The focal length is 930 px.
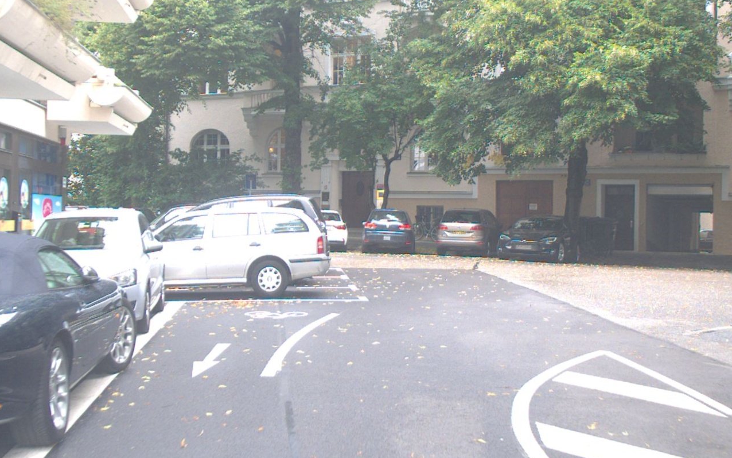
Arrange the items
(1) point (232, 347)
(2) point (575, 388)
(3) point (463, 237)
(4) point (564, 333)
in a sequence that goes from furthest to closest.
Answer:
(3) point (463, 237)
(4) point (564, 333)
(1) point (232, 347)
(2) point (575, 388)

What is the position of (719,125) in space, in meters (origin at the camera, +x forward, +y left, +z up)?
(36.58, -13.70, 3.83)

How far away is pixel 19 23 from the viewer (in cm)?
1170

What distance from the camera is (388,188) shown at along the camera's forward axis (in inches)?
1390

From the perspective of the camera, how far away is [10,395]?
16.7 feet

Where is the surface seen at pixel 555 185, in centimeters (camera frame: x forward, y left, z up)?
(3904, -789, 173)

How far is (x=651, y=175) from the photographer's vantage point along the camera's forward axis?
123 feet

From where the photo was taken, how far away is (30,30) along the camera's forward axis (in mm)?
12208

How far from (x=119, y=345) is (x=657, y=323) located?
7.70m

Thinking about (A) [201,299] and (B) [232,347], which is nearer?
(B) [232,347]

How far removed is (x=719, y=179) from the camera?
36544mm

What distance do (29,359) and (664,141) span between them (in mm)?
35241

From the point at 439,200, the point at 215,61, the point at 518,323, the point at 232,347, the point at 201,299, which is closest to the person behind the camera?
the point at 232,347

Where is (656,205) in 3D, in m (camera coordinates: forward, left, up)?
(40.45, -12.46, 0.98)

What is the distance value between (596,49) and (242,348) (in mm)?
19332

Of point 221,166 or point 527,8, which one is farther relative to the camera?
point 221,166

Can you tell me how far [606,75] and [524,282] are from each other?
9.22 m

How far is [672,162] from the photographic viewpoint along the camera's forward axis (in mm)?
37270

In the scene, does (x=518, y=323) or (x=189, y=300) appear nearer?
(x=518, y=323)

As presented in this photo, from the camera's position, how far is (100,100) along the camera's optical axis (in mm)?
19672

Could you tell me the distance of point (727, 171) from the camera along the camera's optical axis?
119ft

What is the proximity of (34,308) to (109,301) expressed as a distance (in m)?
1.64

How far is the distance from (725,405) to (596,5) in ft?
71.5
